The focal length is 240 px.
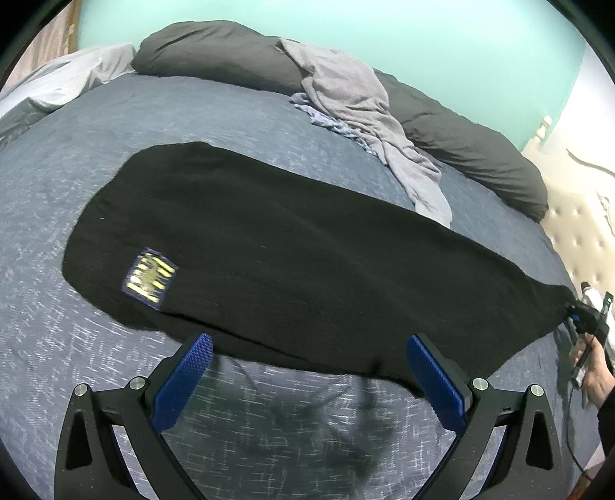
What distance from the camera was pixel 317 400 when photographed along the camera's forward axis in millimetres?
147

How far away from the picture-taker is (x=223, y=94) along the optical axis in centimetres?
46.4

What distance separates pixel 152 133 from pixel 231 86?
379mm

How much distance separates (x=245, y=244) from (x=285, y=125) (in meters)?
0.36

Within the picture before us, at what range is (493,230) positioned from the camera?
1.592ft

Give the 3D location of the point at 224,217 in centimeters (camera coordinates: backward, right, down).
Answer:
(-16.8, -6.3, -3.4)

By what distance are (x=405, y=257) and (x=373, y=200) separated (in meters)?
0.07

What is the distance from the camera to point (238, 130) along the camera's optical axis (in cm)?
34.8

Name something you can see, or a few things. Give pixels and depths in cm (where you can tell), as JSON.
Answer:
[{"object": "tufted headboard", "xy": [577, 231]}, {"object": "crumpled grey garment", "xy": [358, 104], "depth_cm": 50.4}, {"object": "blue bedcover", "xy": [192, 108], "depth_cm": 37.6}, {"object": "black garment", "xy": [288, 250], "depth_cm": 17.1}]

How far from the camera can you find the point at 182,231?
146 millimetres

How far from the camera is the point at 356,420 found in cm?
14.5

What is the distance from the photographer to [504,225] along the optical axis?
0.55 metres

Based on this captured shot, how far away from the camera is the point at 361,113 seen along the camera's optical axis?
0.50 metres

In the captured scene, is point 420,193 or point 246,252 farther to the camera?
point 420,193

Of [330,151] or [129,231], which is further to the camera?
[330,151]

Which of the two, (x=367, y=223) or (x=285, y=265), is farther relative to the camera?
(x=367, y=223)

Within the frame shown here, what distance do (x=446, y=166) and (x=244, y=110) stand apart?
0.63 m

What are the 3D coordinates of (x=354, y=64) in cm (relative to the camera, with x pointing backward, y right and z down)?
(-49.7, 13.2, -57.3)
